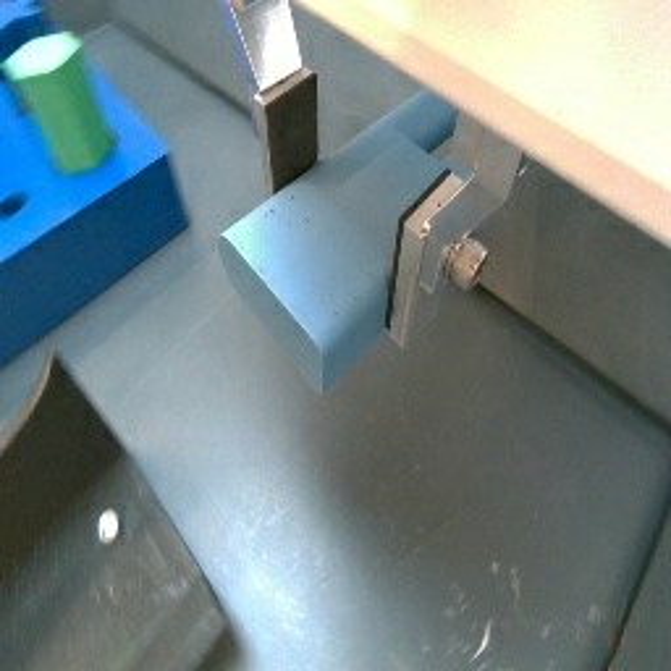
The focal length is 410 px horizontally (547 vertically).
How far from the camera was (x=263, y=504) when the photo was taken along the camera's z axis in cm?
21.3

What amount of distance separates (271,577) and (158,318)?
0.500 feet

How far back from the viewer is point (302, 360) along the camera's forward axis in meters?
0.126

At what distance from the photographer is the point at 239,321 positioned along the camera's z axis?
271 mm

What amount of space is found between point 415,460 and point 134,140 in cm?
24.8

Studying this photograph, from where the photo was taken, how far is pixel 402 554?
0.199 metres

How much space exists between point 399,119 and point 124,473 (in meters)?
0.191

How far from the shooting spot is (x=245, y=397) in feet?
0.800

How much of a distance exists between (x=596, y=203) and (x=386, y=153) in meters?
0.148

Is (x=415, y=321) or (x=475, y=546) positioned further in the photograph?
(x=475, y=546)

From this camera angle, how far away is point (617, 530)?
0.648 ft

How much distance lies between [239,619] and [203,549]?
3.3 cm

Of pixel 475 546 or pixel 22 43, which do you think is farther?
pixel 22 43

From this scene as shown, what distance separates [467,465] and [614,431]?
0.083 metres

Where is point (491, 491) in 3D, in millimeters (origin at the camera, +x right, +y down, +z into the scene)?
(85, 60, 210)

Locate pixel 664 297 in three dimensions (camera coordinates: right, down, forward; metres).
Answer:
(0.176, -0.015, 0.212)

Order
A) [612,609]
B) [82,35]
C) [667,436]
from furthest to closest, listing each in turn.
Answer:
[82,35], [667,436], [612,609]

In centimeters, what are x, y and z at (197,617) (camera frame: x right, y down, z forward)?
(-5.1, 8.3, 16.0)

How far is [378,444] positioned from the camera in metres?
0.226

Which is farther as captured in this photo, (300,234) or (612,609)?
(612,609)

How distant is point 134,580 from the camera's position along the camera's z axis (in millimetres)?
192

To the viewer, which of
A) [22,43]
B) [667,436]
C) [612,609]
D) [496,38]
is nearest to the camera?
[496,38]

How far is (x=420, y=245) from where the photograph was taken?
0.346 feet
